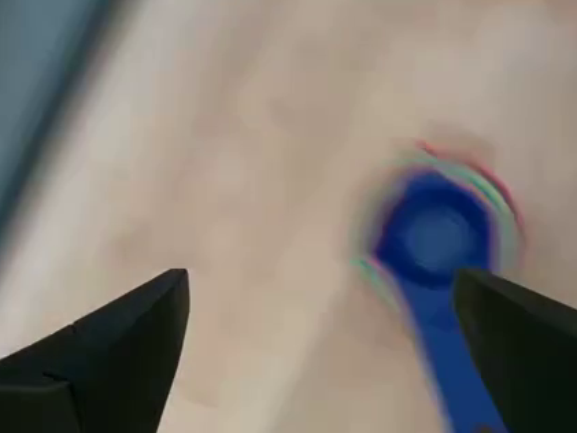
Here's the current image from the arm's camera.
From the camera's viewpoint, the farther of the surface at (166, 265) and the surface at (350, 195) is the surface at (166, 265).
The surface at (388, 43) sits 309 millimeters from the camera.
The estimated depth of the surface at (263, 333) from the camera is 309 millimeters.
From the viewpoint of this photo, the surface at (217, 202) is 340 millimeters away.
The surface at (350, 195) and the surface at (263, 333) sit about 113 millimeters from each other.
